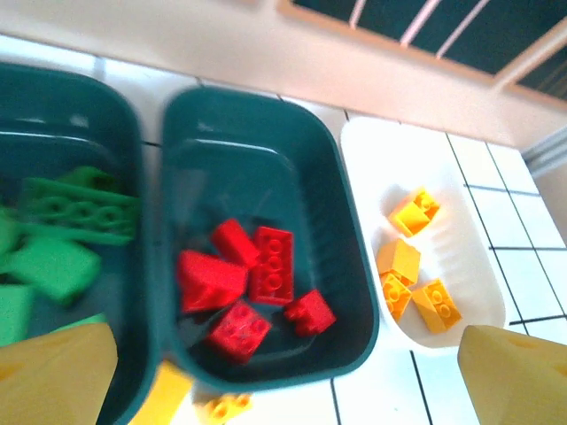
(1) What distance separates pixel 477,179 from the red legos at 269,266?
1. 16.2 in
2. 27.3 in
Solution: 1. 16.2 in
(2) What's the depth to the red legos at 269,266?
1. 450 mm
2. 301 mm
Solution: 2. 301 mm
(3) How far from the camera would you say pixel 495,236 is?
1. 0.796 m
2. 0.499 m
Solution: 2. 0.499 m
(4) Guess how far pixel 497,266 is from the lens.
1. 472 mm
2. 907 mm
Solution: 1. 472 mm
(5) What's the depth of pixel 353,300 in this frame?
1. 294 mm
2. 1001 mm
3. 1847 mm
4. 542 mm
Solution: 1. 294 mm
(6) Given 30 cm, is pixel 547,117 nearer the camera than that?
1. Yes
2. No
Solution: 2. No
